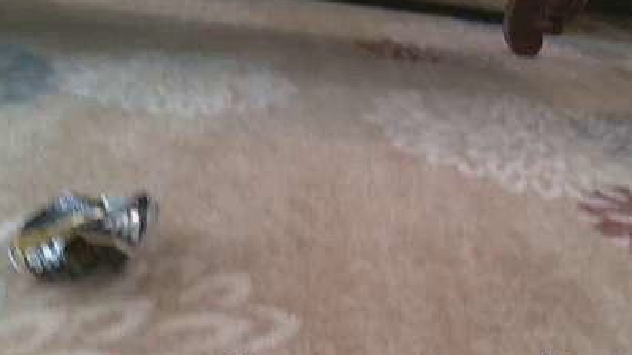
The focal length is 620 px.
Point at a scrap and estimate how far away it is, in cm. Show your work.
Location: (79, 236)
Edge pixels: (12, 238), (145, 233)
Apparent size = sqrt((145 - 12)**2 + (238 - 233)**2) = 133 px
True size ~ 8.6 cm
Distance = focal length * true size / apparent size = 620 * 8.6 / 133 = 40.1 cm
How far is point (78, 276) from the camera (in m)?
0.42
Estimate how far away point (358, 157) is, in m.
0.71
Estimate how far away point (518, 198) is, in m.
0.67
